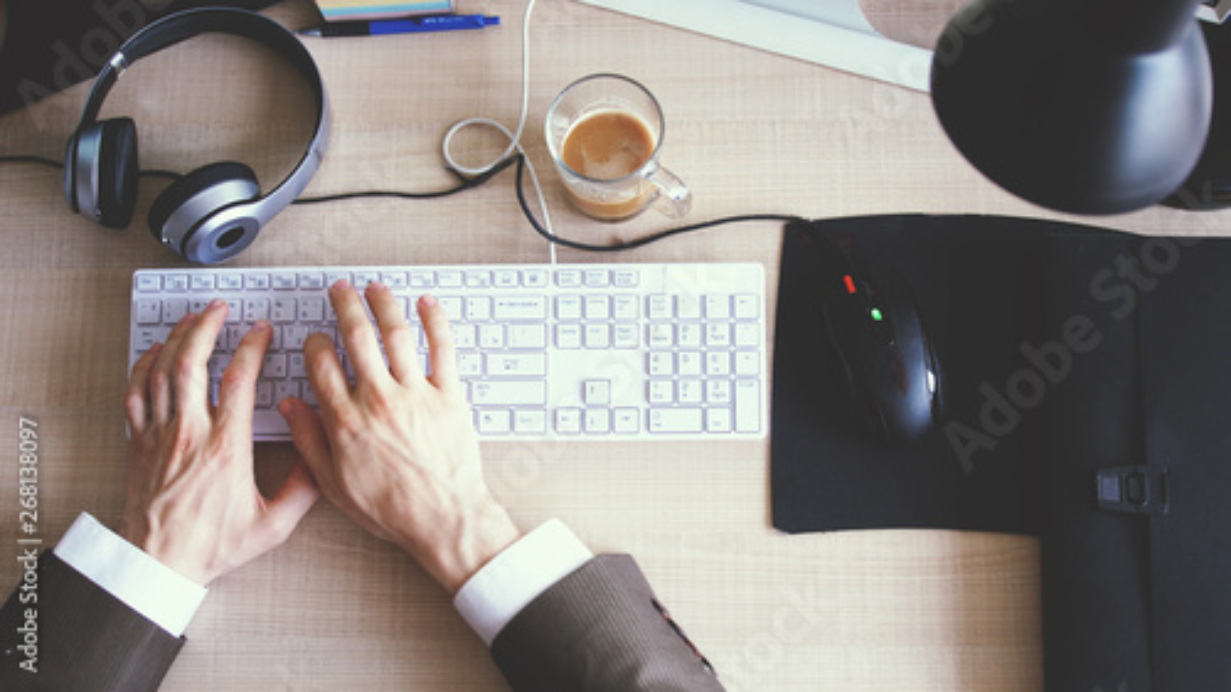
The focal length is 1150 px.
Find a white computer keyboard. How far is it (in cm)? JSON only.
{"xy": [518, 343], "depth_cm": 74.3}
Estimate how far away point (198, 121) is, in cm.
80.7
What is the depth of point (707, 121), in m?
0.788
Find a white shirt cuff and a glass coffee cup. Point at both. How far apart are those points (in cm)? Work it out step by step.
White shirt cuff: at (131, 575), depth ≈ 71.8 cm
Glass coffee cup: at (611, 151), depth ≈ 76.0 cm
Offset in the image plane ≈ 40.3 cm
Depth offset = 76.0 − 71.8 = 4.2 cm
Distance = √(offset in the image plane² + depth offset²) = √(40.3² + 4.2²) = 40.5 cm
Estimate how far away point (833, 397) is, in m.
0.749
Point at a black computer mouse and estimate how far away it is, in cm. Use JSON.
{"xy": [880, 348], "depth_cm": 70.9}
